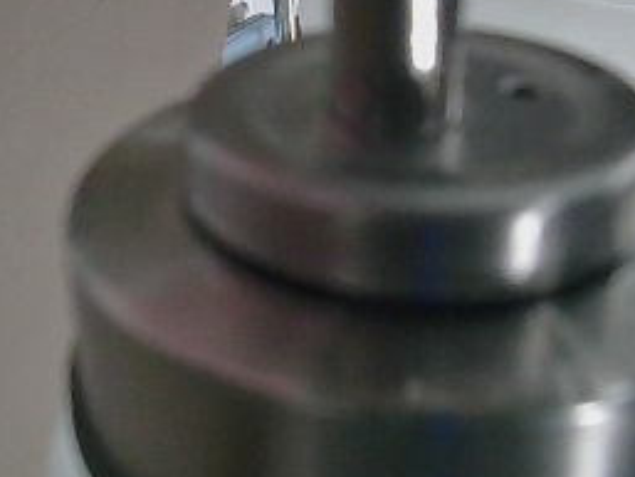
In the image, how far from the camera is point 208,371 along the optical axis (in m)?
0.18

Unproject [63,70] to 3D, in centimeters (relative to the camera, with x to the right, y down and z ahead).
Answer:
(-9.6, -6.4, 42.7)

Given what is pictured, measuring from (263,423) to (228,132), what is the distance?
5.1 centimetres

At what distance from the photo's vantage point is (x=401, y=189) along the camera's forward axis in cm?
17.8

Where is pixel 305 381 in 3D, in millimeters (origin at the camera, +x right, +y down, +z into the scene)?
(-2, 22, 175)

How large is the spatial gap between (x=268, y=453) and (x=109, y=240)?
56 mm

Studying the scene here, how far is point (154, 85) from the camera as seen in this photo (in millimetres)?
538

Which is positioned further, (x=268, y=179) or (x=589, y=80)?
(x=589, y=80)

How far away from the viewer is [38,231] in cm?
43.9

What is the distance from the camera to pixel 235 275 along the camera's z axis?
191 millimetres

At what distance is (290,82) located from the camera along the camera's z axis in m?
0.21

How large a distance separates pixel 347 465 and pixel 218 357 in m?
0.03

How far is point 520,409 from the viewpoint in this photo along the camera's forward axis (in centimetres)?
17.2

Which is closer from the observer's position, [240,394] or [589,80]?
[240,394]

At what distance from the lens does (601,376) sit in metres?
0.18

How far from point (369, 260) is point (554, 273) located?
0.03 m

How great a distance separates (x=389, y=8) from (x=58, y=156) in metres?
0.29

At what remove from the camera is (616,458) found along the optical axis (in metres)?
0.18

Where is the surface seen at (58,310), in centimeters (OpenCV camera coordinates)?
(-11.0, 3.0, 48.1)

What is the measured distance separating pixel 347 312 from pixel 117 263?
0.05 m
